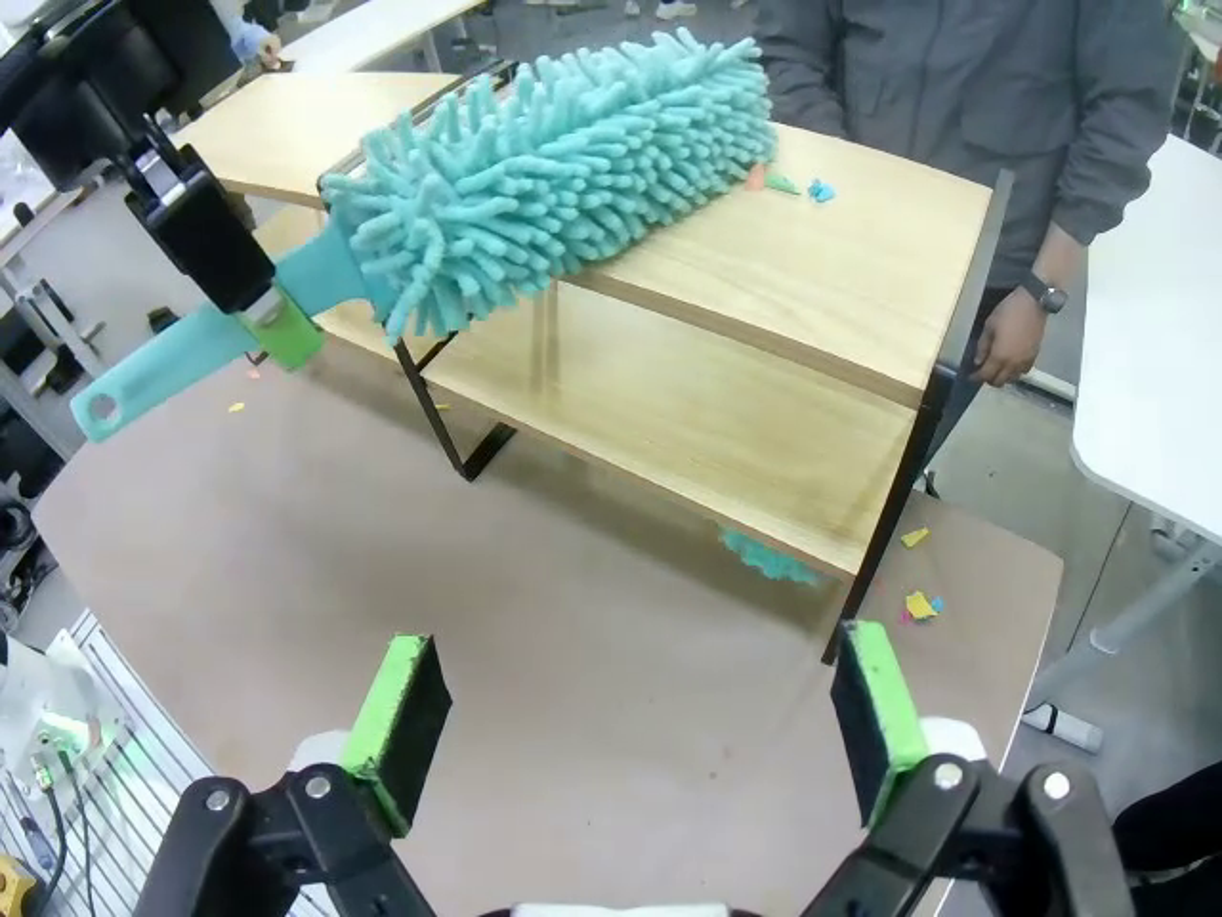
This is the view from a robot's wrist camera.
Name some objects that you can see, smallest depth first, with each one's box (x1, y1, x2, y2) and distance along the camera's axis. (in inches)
yellow paper scrap: [905, 590, 938, 621]; 22.5 in
white table: [1031, 138, 1222, 703]; 26.2 in
white table: [283, 0, 481, 75]; 65.3 in

